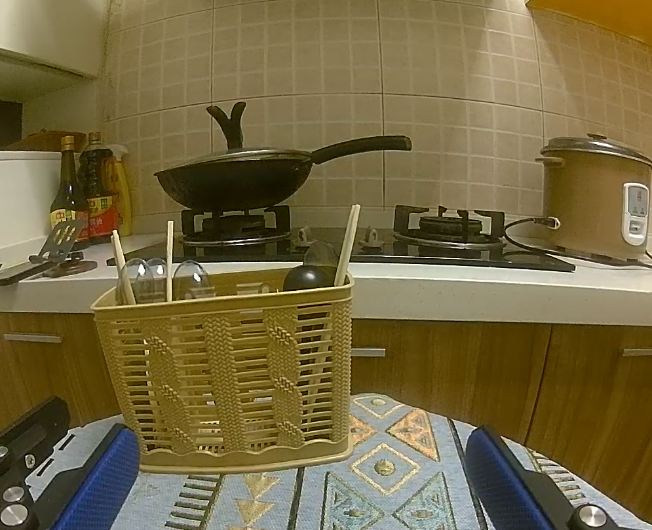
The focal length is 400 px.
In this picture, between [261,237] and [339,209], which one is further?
[339,209]

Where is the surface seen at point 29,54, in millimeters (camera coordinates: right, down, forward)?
(-687, -543, 673)

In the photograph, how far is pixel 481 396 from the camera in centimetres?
49.3

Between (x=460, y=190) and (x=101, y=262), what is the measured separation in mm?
849

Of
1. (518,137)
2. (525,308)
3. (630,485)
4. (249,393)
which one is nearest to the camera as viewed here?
(249,393)

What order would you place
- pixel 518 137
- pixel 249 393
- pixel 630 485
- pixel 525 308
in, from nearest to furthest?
1. pixel 249 393
2. pixel 525 308
3. pixel 630 485
4. pixel 518 137

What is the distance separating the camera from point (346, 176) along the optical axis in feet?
3.349

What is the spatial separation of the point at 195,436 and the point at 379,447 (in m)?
0.151

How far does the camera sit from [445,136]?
38.62 inches

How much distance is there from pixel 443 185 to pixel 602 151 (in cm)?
44.3

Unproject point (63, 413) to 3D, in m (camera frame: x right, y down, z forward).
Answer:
(-0.106, 0.057, 0.129)

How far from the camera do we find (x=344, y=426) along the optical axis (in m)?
0.292

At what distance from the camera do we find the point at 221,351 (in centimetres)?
25.8

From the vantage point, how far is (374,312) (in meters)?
0.461

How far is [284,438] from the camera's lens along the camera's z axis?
28.2 cm

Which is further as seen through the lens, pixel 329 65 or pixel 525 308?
pixel 329 65

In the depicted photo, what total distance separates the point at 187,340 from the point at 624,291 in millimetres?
524

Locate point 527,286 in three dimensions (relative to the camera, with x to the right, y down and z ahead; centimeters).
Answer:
(24.3, 1.9, 44.3)

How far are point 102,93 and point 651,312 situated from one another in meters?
1.388

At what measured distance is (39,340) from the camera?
513mm

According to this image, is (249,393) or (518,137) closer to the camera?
(249,393)

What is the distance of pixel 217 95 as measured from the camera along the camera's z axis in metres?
0.999

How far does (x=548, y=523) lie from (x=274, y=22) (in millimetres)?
1155
